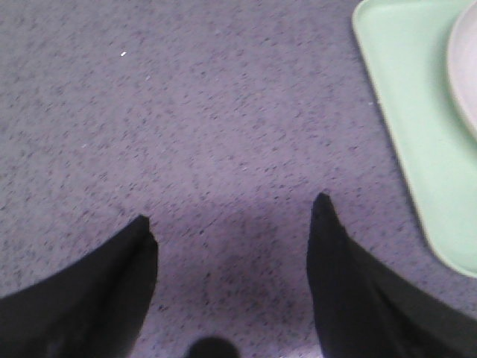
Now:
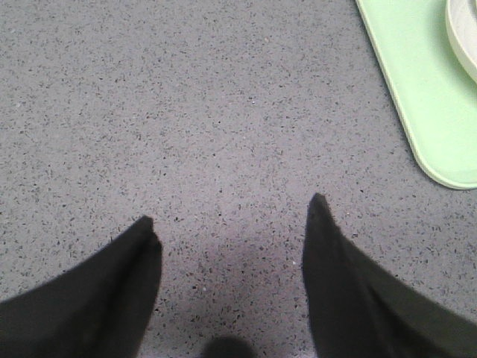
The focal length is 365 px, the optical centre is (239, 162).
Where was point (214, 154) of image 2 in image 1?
[199, 234]
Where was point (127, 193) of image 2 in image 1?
hidden
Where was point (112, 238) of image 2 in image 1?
hidden
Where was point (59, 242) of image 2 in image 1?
hidden
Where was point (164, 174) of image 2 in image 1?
hidden
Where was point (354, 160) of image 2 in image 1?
hidden
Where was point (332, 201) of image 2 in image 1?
hidden
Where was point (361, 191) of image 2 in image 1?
hidden
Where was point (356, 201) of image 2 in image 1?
hidden
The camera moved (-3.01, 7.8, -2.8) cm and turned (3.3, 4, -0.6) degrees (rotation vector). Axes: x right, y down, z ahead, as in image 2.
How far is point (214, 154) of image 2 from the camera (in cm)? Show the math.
In image 1: (199, 234)
Lens distortion: small
Corrected for the turn = (199, 234) rotated by (-3.3, -4, 0.6) degrees = (171, 256)
Disparity in y = 256 - 154 = 102 px
Pixels from centre = 256 - 162 = 94 px
Depth = (focal length * move down - pixels from centre * move ahead) / disparity = (365 * 7.8 - 94 * (-2.8)) / 102 = (2847 - (-263.2)) / 102 = 3110.2 / 102 = 30.5 cm
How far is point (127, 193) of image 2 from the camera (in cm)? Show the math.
In image 1: hidden, so can't triangulate
Depth by eye ≈ 28.7 cm
